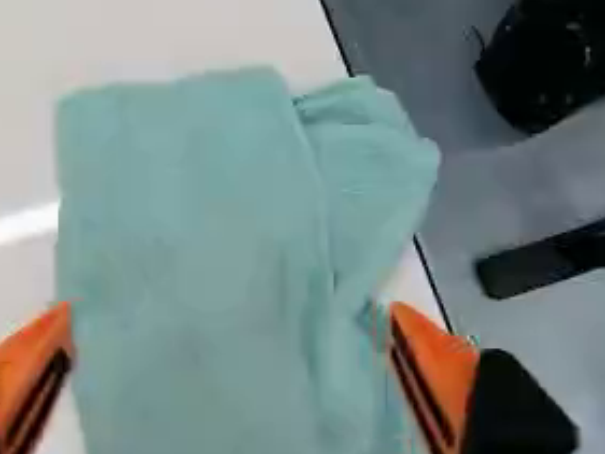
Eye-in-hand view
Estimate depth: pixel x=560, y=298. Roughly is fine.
~45 inches

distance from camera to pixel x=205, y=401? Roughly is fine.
~9 inches

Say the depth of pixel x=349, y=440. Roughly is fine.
~10 inches

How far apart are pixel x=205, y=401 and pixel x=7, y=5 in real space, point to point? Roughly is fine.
~10 inches

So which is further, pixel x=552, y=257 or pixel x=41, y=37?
Pixel x=552, y=257

